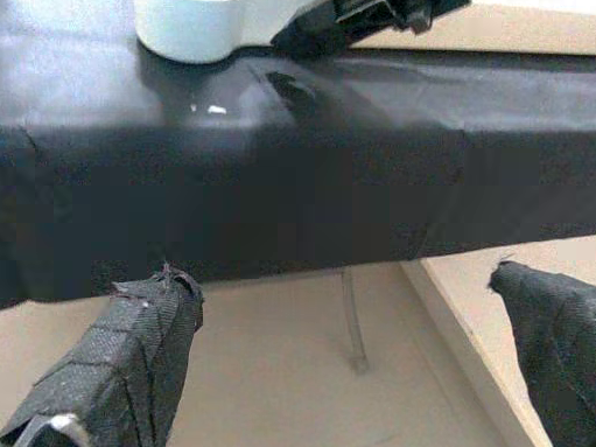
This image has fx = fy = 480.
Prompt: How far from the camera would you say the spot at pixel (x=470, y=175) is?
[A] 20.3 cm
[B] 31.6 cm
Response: B

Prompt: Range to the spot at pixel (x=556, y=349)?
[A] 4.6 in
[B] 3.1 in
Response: B

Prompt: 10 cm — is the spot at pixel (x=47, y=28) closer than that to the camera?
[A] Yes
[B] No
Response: B

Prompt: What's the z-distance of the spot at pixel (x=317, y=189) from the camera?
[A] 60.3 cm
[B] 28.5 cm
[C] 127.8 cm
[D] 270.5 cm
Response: B

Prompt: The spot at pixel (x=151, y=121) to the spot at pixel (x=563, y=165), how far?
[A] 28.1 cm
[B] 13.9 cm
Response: A

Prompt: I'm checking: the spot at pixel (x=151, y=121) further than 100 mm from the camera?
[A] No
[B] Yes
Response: B

